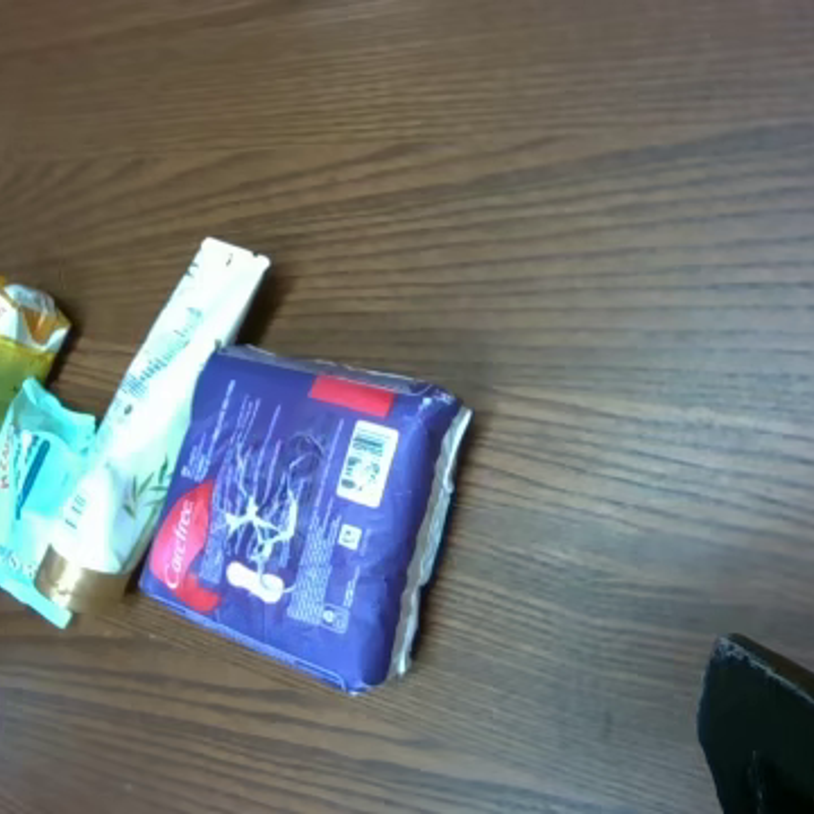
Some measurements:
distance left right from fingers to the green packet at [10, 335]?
19.7 cm to the left
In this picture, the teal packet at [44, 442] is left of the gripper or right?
left
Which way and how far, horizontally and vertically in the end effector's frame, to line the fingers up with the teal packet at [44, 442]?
17.5 cm to the left and 12.6 cm down
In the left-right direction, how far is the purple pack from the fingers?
1.6 cm to the left
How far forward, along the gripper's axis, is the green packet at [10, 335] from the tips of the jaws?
33.5 cm
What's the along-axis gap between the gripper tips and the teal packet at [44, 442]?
30.6 cm
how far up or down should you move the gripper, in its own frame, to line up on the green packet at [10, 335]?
7.1 cm down
